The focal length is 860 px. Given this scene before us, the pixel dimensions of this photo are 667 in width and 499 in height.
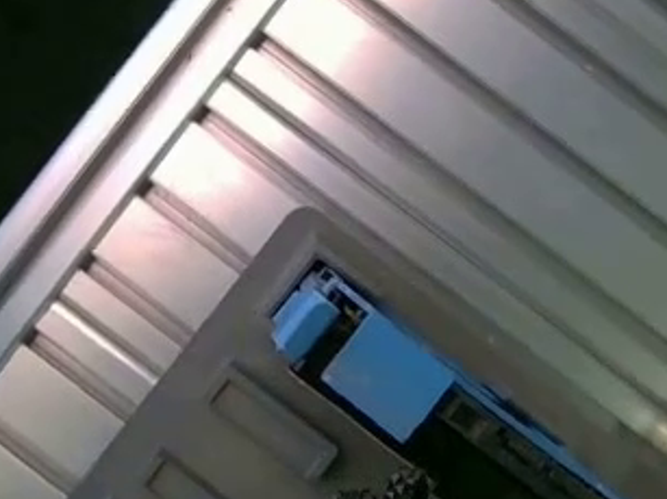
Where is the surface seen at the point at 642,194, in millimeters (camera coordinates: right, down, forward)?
(132, -24, 370)

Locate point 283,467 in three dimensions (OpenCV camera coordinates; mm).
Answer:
(-21, 89, 359)

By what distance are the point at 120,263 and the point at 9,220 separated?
0.050 m

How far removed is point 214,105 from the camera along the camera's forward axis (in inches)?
14.36

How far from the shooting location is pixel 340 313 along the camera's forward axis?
213 millimetres

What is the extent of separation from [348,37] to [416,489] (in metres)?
0.238

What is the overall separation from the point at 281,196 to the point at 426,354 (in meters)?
0.168

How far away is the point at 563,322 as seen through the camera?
1.222 feet

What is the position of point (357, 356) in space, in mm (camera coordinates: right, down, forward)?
(6, 26, 210)

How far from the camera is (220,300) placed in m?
0.365

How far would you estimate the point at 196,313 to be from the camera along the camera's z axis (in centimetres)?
36.6

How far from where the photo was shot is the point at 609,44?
36.8cm

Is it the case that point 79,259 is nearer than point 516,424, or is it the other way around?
point 516,424

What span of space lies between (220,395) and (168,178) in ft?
0.306

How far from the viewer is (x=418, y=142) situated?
0.368 meters

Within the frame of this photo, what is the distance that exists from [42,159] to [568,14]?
3.051 feet

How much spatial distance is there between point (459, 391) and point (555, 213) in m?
0.174

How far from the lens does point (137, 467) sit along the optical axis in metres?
0.359

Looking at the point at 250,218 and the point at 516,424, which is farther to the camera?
the point at 250,218

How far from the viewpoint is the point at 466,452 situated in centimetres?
21.6
